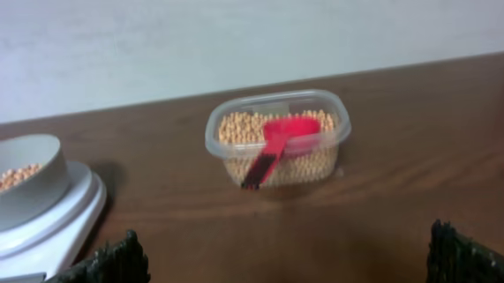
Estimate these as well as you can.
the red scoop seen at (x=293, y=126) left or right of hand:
Right
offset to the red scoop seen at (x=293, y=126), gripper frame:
Right 1.5 cm, down 3.8 cm and forward 25.3 cm
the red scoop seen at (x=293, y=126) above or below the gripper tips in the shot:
Above
